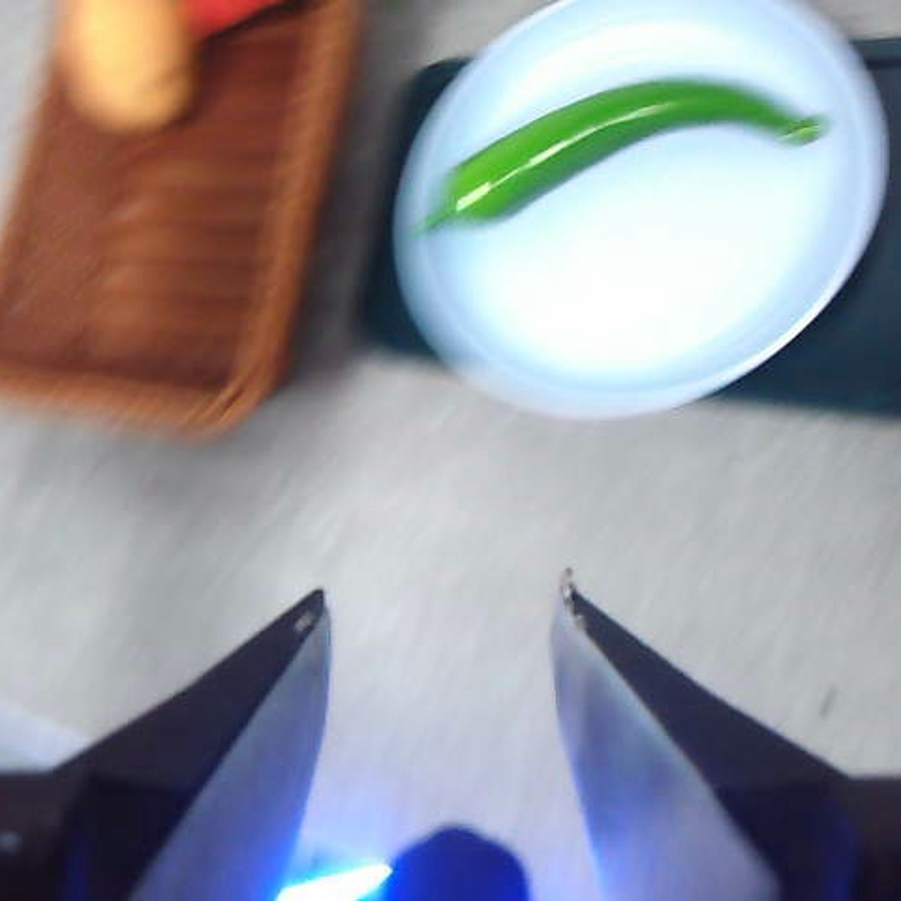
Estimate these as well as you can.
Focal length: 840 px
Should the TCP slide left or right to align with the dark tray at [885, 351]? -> right
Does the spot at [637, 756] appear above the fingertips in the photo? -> no
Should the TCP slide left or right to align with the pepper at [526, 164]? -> right
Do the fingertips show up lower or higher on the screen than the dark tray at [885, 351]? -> lower
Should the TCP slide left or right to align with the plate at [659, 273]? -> right
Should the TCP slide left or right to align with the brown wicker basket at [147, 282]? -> left
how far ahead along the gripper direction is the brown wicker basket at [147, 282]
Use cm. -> 37.7 cm
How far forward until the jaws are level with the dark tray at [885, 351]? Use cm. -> 22.4 cm
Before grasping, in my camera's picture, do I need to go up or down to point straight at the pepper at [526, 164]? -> up
